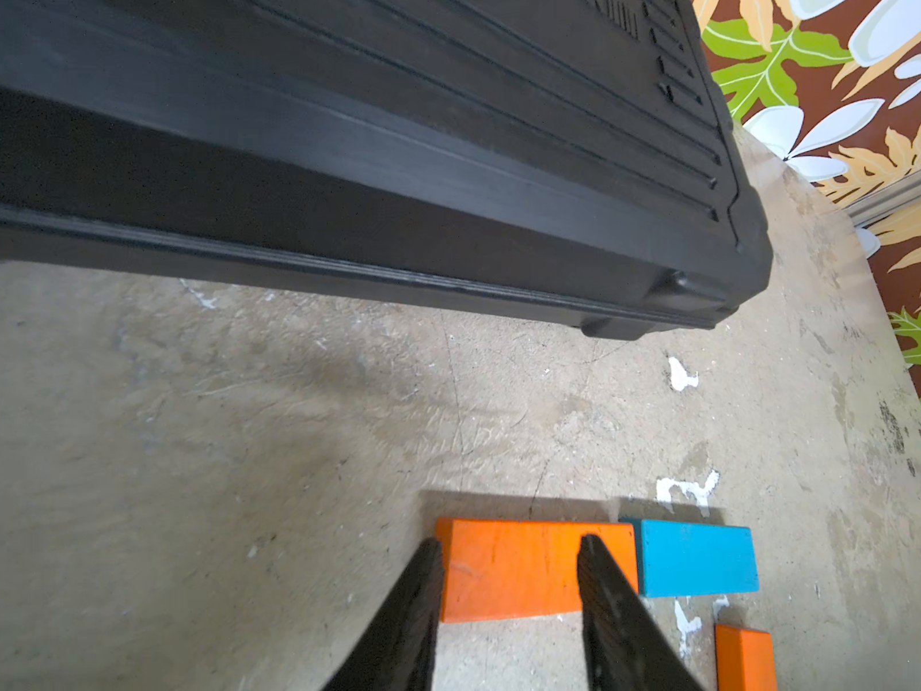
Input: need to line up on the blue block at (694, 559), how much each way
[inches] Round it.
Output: 3 to the right, then 3 down
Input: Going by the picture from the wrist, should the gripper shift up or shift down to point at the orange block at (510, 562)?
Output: down
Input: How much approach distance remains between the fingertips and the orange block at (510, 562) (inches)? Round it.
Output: 1
